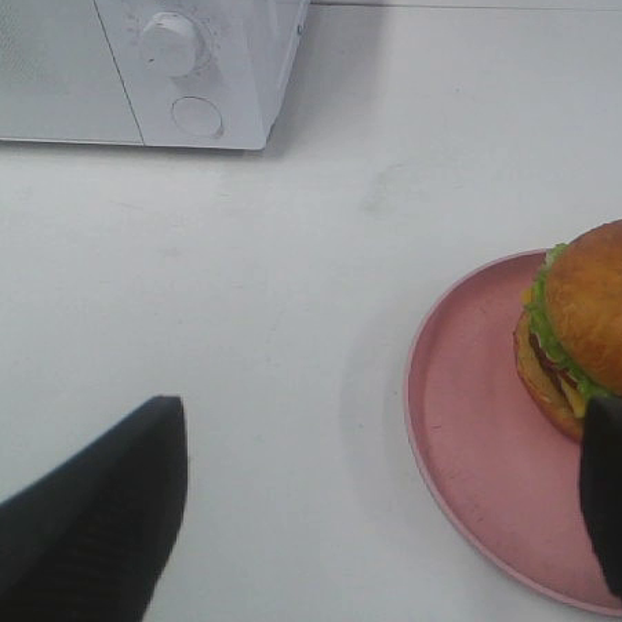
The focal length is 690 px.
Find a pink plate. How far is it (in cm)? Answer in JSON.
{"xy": [498, 469], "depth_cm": 35.9}
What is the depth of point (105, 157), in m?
0.539
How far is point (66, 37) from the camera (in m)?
0.459
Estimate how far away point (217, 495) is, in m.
0.358
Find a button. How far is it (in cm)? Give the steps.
Location: (197, 117)
Endpoints: (172, 113), (220, 119)
Span in pixels = √((220 - 172)² + (119 - 113)²) = 48 px
True span ≈ 3.4 cm
Distance from the camera = focal length · true span / span in pixels = 690 · 3.4 / 48 = 48.9 cm
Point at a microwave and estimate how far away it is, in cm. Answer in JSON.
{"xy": [142, 53], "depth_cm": 44.3}
